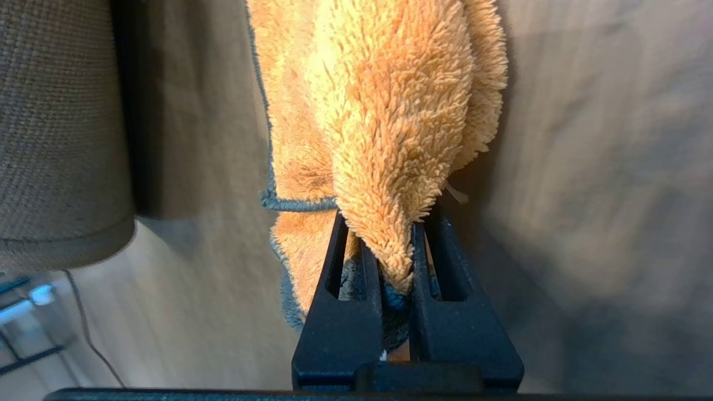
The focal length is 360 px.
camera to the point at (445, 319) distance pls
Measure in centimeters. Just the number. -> 7.6
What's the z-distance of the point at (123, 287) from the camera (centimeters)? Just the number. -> 47.7
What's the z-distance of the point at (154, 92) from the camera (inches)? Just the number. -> 8.6
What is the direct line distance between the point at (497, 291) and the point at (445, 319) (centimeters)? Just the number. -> 6.1
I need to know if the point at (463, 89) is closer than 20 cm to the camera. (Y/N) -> Y
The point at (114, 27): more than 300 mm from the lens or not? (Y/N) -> N
